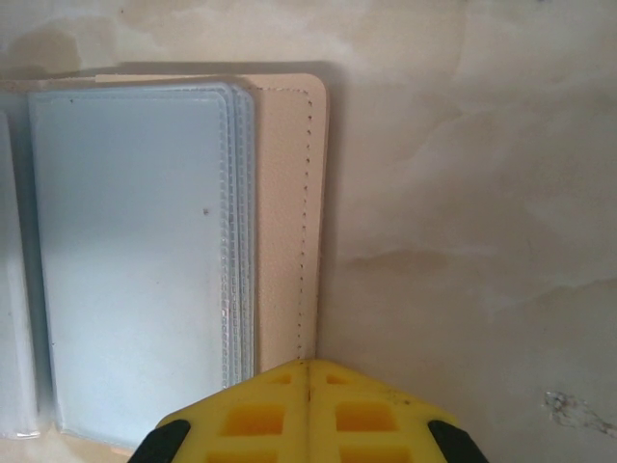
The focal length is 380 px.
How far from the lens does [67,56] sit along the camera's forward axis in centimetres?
10.2

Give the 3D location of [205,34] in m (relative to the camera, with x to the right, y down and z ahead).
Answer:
(-0.025, -0.048, 0.090)

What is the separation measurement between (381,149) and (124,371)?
3.40 inches

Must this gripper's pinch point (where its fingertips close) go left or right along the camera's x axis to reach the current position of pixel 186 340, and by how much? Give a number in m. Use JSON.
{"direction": "left", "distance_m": 0.031}

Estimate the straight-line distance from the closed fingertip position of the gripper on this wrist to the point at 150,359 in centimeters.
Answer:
4.1

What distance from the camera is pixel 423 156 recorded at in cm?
8.0

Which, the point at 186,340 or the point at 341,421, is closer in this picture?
the point at 341,421

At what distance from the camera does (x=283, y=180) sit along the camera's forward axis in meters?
0.09

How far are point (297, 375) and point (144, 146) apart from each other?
0.204ft

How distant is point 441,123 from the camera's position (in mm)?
78

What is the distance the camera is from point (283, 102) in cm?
8.6

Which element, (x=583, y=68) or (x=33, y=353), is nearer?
(x=583, y=68)

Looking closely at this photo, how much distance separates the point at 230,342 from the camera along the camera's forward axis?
0.299 ft

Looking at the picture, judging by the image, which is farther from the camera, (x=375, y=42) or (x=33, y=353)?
(x=33, y=353)

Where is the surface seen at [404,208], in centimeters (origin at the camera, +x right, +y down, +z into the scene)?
(2.1, -0.6, 8.3)

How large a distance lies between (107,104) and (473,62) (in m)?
0.08

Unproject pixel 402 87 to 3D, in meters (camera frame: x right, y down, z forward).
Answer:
(0.020, -0.031, 0.079)

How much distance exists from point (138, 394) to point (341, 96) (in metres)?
0.09

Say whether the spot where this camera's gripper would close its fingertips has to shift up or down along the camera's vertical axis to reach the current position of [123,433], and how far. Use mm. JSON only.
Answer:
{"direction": "down", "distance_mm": 20}

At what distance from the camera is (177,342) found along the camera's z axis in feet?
0.31

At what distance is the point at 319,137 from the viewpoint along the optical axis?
84 millimetres

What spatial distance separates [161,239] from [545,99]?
87 millimetres

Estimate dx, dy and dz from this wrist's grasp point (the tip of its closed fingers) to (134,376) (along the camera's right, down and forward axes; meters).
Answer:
(-0.046, 0.002, 0.006)

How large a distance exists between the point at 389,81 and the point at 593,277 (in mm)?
57

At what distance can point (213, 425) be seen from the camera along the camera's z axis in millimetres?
63
